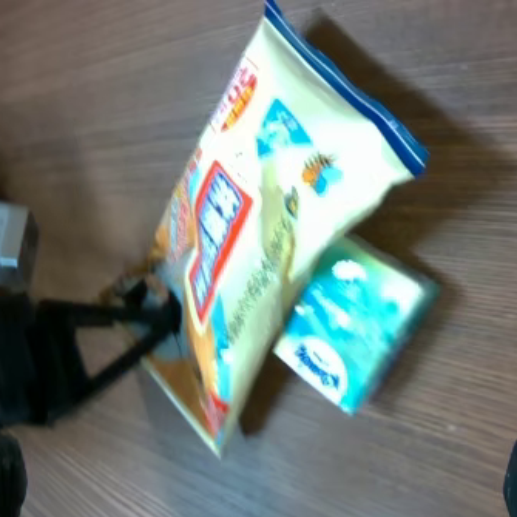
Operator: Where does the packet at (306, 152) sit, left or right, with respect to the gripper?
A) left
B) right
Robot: B
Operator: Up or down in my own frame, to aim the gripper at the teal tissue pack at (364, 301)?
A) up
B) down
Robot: B
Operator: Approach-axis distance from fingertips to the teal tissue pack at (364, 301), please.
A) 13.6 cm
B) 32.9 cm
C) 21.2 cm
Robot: A
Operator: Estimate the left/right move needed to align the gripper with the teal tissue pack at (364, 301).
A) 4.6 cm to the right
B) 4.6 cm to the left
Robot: A
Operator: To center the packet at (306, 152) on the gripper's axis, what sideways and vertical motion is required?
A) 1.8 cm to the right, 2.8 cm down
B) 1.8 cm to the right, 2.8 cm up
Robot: B
